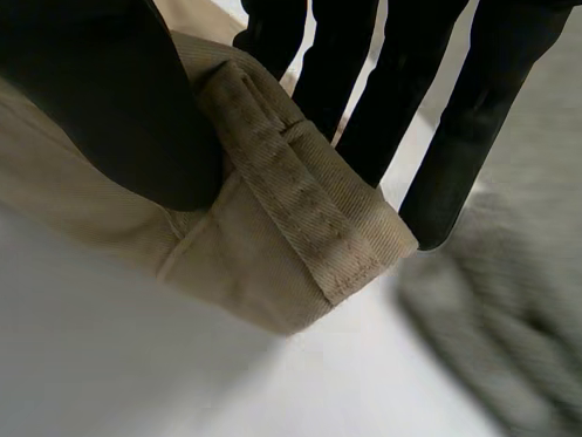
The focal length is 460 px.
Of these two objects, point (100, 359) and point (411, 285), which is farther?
point (411, 285)

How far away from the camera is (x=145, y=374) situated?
6.34 inches

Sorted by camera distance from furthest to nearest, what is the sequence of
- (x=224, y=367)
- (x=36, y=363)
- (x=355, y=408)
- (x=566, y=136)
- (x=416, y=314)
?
(x=566, y=136) > (x=416, y=314) > (x=355, y=408) > (x=224, y=367) > (x=36, y=363)

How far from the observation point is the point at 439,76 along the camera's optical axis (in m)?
0.619

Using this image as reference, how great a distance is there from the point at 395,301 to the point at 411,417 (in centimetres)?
7.5

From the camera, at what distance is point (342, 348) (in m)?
0.242

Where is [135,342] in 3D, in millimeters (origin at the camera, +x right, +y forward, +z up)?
(-57, 165, -45)

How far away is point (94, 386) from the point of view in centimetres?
14.6

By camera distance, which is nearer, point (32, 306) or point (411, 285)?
point (32, 306)

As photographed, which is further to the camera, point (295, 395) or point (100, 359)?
point (295, 395)

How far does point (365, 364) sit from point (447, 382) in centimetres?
8.0

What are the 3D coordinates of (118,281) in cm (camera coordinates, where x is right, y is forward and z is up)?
(-6.6, 17.5, -2.4)

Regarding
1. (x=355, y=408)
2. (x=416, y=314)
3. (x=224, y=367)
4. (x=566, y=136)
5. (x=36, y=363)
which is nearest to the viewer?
(x=36, y=363)

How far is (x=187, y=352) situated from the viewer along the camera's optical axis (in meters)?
0.178

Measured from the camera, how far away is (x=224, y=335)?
194mm

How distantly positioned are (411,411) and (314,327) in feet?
0.250

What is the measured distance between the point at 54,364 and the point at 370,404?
0.155 meters

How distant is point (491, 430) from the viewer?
0.296 metres

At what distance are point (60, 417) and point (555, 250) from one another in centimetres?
67.5

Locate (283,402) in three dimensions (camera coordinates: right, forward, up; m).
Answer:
(-0.003, 0.196, -0.079)

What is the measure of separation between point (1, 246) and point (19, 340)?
0.111 feet

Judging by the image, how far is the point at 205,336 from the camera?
18.8 cm

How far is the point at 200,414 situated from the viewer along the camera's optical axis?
16.7 centimetres
